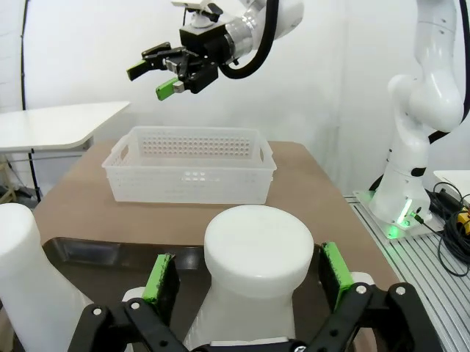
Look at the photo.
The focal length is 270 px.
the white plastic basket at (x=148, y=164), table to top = 75 mm
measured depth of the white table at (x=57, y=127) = 781 mm
